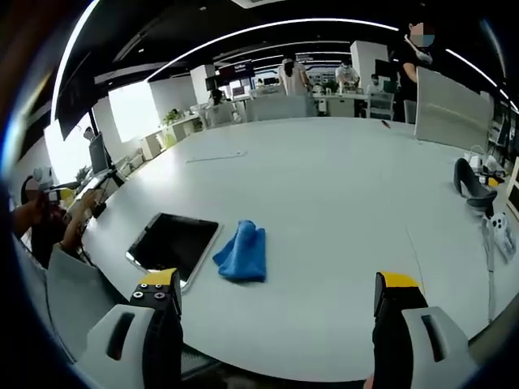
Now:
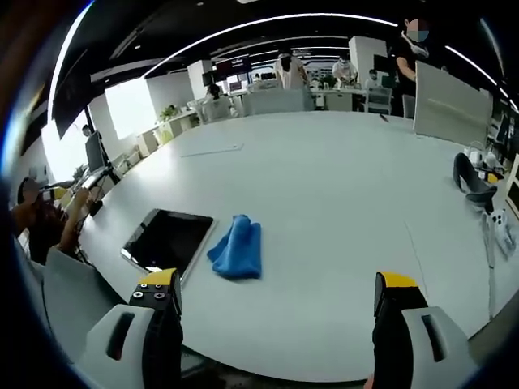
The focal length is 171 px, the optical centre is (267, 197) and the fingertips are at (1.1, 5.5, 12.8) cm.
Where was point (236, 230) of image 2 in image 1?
[242, 235]
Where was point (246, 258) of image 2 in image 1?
[252, 261]
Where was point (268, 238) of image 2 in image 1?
[272, 243]
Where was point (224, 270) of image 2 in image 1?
[230, 273]
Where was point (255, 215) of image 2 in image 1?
[260, 220]
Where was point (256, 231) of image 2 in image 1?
[261, 236]
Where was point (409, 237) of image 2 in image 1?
[408, 241]
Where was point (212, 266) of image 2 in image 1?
[217, 269]
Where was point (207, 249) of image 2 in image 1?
[212, 253]
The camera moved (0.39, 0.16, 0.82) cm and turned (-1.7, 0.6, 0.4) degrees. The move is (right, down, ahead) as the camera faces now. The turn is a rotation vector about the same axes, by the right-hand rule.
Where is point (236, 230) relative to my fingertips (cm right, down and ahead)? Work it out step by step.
In image 1: (242, 235)
Lens distortion: small
Without the rotation = (242, 235) rotated by (1.7, -0.6, -0.4) degrees = (241, 230)
Disparity in x = 241 - 236 = 5 px, too small to triangulate
Depth ≈ 26.2 cm
Right of the camera ≈ -4.9 cm
Down from the camera ≈ 5.2 cm
From the fingertips = (right, down, depth) - fingertips = (-4.9, 5.2, 26.2) - (1.1, 5.5, 12.8) = (-6.0, -0.3, 13.4) cm
Between the fingers? no
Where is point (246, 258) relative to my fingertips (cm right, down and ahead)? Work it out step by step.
In image 1: (252, 261)
Lens distortion: small
Without the rotation = (252, 261) rotated by (1.7, -0.6, -0.4) degrees = (251, 255)
Disparity in x = 251 - 246 = 5 px, too small to triangulate
Depth ≈ 23.5 cm
Right of the camera ≈ -3.0 cm
Down from the camera ≈ 8.8 cm
From the fingertips = (right, down, depth) - fingertips = (-3.0, 8.8, 23.5) - (1.1, 5.5, 12.8) = (-4.1, 3.3, 10.7) cm
Between the fingers? no
